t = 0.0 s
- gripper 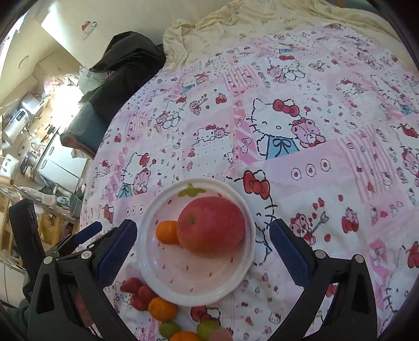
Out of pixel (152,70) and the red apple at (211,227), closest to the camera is the red apple at (211,227).
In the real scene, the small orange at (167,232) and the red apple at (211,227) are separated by 88 mm, point to point.
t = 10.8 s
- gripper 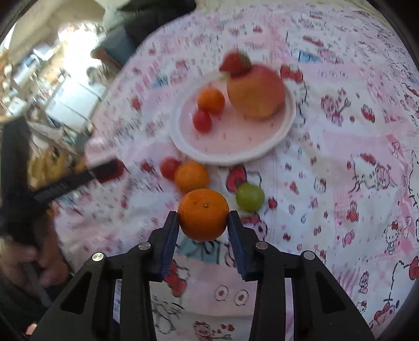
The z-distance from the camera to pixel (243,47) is 273 mm.
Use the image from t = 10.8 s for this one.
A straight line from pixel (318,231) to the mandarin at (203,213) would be 126 mm long.
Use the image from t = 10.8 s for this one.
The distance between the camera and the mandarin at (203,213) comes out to 109 mm.
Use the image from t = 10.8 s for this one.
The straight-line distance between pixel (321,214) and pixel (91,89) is 3016 mm.
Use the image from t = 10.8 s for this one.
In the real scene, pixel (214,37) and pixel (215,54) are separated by 115 mm, point to point.
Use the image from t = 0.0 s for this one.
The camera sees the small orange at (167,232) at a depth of 222 mm.
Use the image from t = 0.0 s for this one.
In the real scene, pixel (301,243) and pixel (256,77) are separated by 370 mm, point to point.
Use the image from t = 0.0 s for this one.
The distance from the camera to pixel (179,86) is 501 mm.
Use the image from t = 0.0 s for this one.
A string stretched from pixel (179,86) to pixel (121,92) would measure 389 mm.
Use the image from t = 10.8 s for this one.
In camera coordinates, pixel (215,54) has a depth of 296 mm.
